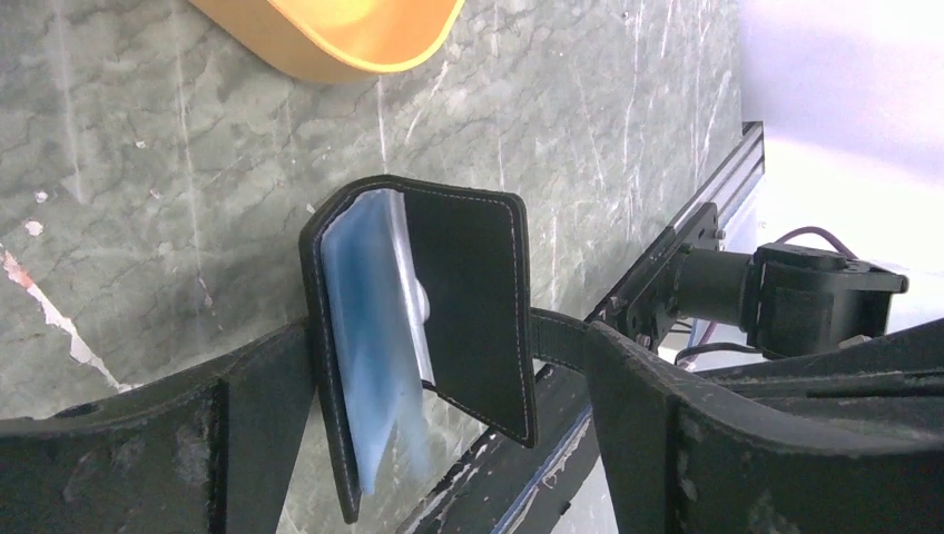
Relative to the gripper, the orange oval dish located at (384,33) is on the left.
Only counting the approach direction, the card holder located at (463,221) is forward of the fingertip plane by 3.4 cm.
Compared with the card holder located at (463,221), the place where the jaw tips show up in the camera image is lower.
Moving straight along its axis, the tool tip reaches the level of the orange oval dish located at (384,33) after 10.3 cm.
